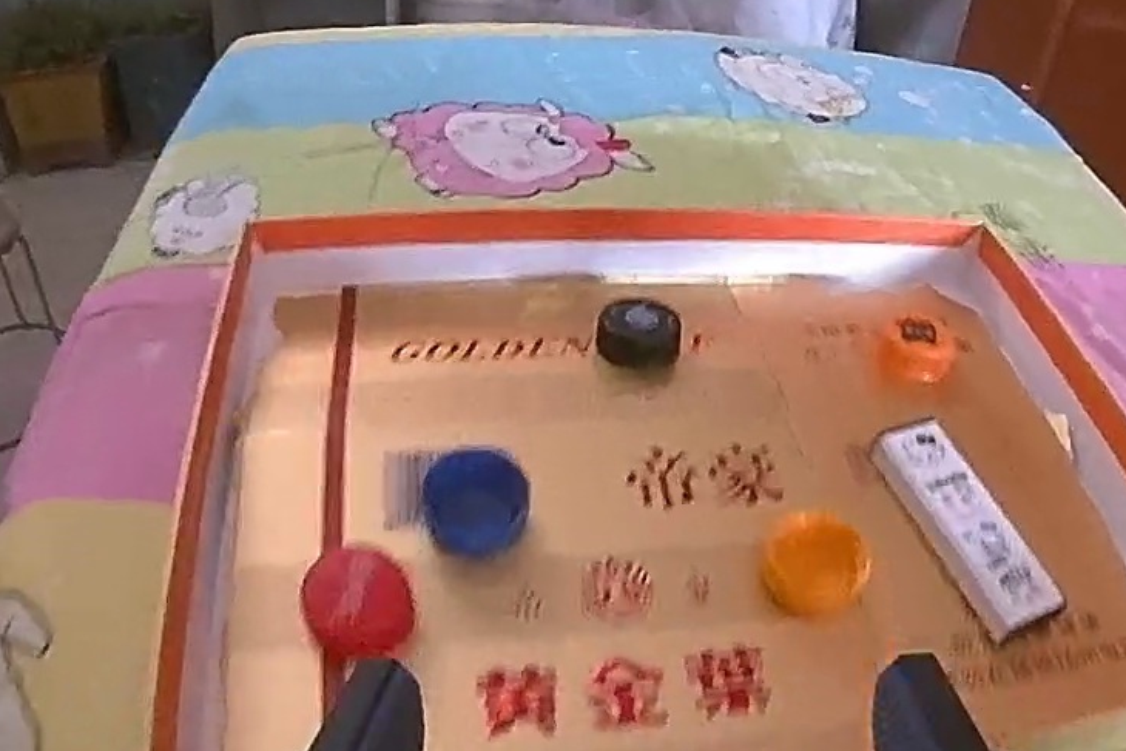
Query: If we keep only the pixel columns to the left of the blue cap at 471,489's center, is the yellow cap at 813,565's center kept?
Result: No.
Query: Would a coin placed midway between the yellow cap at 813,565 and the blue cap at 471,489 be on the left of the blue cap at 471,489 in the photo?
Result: No.
